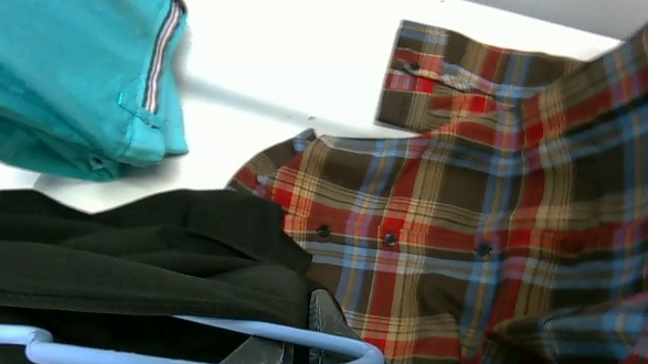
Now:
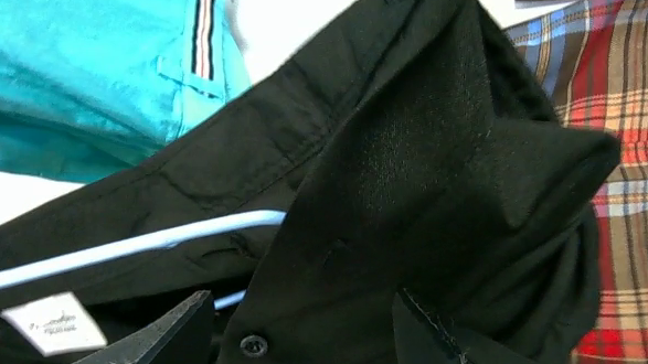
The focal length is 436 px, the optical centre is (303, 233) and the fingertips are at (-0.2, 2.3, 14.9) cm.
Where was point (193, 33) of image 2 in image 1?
[147, 75]
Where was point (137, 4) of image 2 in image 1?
[111, 49]
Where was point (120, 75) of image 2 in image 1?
[92, 103]
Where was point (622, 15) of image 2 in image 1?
[425, 154]
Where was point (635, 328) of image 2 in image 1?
[393, 340]
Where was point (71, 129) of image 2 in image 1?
[40, 133]
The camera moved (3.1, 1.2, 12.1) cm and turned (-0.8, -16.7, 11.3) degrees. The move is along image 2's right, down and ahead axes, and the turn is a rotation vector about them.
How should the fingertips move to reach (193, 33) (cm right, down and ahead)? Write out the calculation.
Same point in image 1: (147, 75)
Lens distortion: small
With the camera's turn undone = (147, 75) rotated by (0.8, 16.7, -11.3) degrees = (253, 98)
Shift in y = 98 - 33 = 65 px
Pixels from centre = 98 - 233 = -135 px
Depth = (focal length · move down - pixels from centre · move ahead) / shift = (436 · 1.2 - (-135) · 12.1) / 65 = (523.2 - (-1633.5)) / 65 = 2156.7 / 65 = 33.2 cm
Right of the camera = (x - centre x) · depth / focal length = (193 - 303) · 33.2 / 436 = -8.4 cm
Down from the camera = (y - centre y) · depth / focal length = (33 - 233) · 33.2 / 436 = -15.2 cm
Offset = (right, down, depth) - fingertips = (-8.4, -15.2, 33.2) - (-0.2, 2.3, 14.9) = (-8.2, -17.5, 18.3) cm
If I closed now, would that point be between the fingertips? no
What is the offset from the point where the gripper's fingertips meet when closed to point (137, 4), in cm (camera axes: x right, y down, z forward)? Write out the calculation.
Same point in image 1: (111, 49)
Lens distortion: small
With the camera's turn undone = (111, 49) rotated by (0.8, 16.7, -11.3) degrees = (218, 84)
Shift in x = 218 - 137 = 81 px
Pixels from centre = 218 - 303 = -85 px
Depth = (focal length · move right - pixels from centre · move ahead) / shift = (436 · 3.1 - (-85) · 12.1) / 81 = (1351.6 - (-1028.5)) / 81 = 2380.1 / 81 = 29.4 cm
Right of the camera ≈ -11.4 cm
Down from the camera ≈ -15.6 cm
Offset = (right, down, depth) - fingertips = (-11.4, -15.6, 29.4) - (-0.2, 2.3, 14.9) = (-11.2, -17.9, 14.5) cm
If I closed now, would that point be between the fingertips? no
